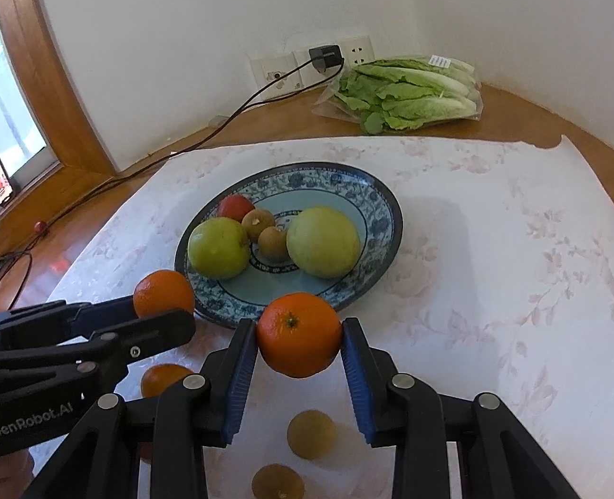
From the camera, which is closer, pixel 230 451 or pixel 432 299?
pixel 230 451

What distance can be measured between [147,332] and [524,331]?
0.203 metres

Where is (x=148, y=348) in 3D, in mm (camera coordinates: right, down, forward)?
(-70, 44, 111)

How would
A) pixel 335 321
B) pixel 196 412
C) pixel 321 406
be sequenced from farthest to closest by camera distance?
pixel 321 406
pixel 335 321
pixel 196 412

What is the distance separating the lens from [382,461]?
0.112 metres

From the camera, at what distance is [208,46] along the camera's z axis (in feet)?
1.400

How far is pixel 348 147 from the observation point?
1.073 feet

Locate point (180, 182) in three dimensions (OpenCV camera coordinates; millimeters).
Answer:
(-167, -89, 357)

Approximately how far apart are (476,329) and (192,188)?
32.6 centimetres

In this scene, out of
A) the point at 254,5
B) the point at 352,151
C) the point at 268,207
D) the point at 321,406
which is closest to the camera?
the point at 321,406

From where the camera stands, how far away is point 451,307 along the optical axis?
161mm

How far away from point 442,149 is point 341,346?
0.264 metres

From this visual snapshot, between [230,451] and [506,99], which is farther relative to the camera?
[506,99]

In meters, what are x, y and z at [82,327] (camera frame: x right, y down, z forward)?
(-0.123, 0.043, 0.122)

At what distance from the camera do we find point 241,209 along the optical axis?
0.747 ft

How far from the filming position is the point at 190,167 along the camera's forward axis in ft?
1.263

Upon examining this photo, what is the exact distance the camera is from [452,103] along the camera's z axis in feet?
0.970

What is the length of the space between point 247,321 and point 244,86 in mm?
530

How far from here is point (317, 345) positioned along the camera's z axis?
0.344 ft

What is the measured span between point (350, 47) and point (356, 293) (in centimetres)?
57.8

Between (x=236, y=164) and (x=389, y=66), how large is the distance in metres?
0.251

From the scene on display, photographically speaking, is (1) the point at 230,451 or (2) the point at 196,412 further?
(1) the point at 230,451

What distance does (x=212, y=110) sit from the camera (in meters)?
0.508
